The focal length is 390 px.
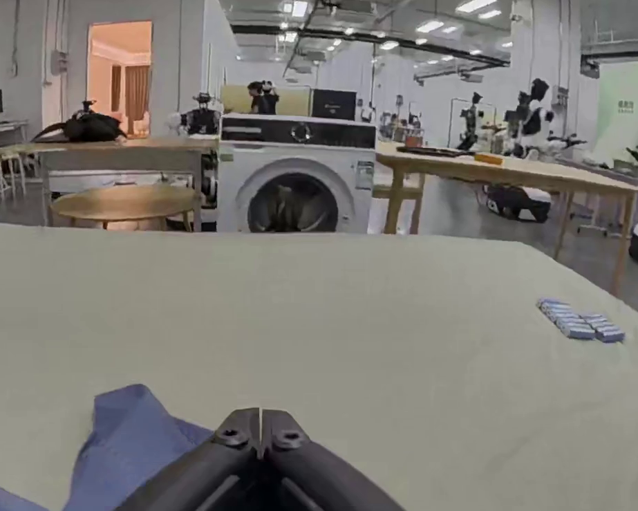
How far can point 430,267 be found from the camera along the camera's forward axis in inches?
32.83

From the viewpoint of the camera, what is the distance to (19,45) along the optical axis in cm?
413.9

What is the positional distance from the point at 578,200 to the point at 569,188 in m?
4.221

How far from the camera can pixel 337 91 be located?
771.3cm

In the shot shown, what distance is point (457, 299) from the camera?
0.683 m

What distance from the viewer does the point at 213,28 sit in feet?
19.676

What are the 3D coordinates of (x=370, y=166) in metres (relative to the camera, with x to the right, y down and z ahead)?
(0.195, -0.327, 1.440)

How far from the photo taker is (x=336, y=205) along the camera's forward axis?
148.7 centimetres

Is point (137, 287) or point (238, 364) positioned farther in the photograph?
point (137, 287)

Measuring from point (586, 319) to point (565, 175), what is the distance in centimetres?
127.2

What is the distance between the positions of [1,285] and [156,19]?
624.9 centimetres

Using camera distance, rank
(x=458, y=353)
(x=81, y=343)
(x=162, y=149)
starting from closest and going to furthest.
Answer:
(x=81, y=343) → (x=458, y=353) → (x=162, y=149)

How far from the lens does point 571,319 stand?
23.98 inches

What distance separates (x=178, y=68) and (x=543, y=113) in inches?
202.80

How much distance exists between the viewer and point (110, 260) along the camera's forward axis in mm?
696

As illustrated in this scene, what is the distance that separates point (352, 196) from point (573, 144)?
11.633ft

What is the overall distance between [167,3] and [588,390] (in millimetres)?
6751

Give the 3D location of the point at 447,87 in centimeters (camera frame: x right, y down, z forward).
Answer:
(278.2, -344.6, 753.2)

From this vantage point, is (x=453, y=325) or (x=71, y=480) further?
(x=453, y=325)

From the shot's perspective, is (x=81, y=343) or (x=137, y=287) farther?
(x=137, y=287)

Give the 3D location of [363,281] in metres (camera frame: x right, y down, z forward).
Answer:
(0.083, 0.048, 0.722)

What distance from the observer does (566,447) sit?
343 millimetres

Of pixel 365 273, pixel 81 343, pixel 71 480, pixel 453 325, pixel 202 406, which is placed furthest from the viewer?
pixel 365 273
